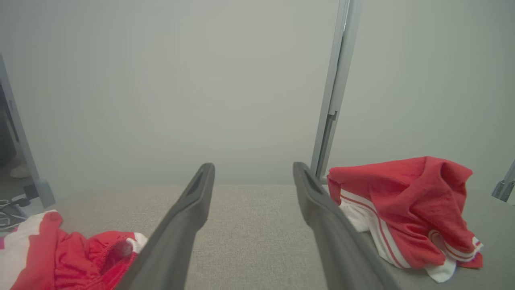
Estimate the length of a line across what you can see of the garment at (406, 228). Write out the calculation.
True size ≈ 14.1 cm
Opposite edges: (398, 160), (411, 267)
Apparent size = √((411 − 398)² + (267 − 160)²) = 108 px
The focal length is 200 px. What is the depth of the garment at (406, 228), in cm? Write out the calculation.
Depth = focal length × true size / apparent size = 200 × 14.1 / 108 = 26.1 cm
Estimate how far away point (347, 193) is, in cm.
33.3
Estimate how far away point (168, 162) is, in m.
0.671
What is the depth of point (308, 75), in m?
0.633
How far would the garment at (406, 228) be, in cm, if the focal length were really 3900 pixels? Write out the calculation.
Depth = focal length × true size / apparent size = 3900 × 14.1 / 108 = 509.2 cm
